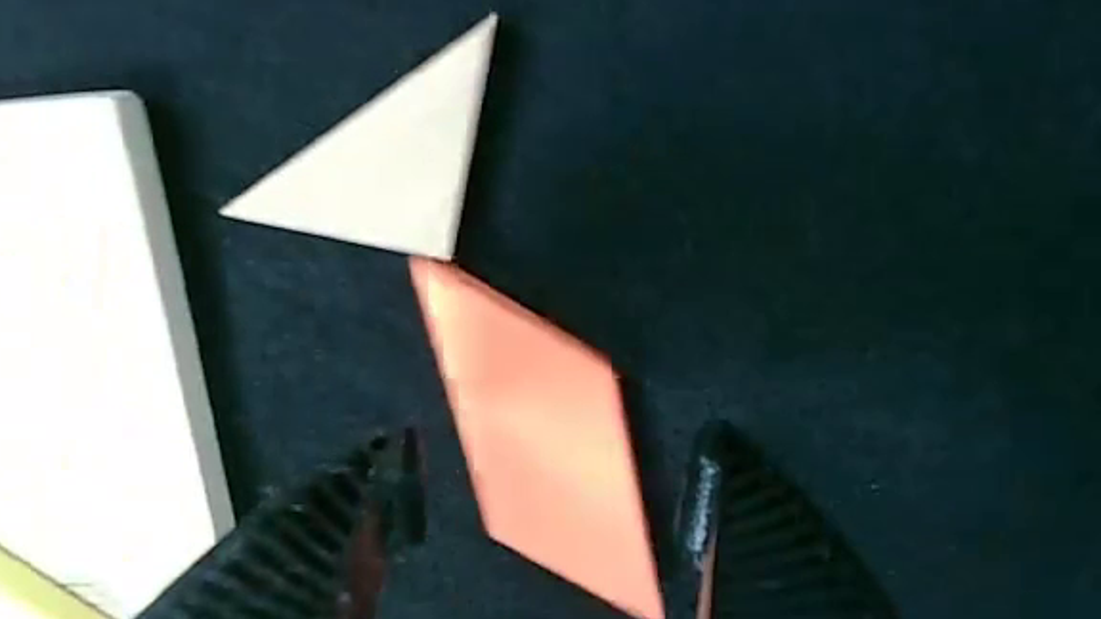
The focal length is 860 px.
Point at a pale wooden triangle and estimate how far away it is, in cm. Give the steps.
Pixel: (390, 159)
Endpoints: (356, 111), (454, 246)
Apparent size = √((454 − 356)² + (246 − 111)²) = 167 px
Physical size ≈ 2.4 cm
Depth = focal length × physical size ÷ apparent size = 860 × 2.4 ÷ 167 = 12.4 cm
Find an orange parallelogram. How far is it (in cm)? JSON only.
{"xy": [539, 434], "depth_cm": 14.4}
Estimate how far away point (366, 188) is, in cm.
13.0
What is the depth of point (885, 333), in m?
0.138
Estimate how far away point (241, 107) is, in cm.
12.8
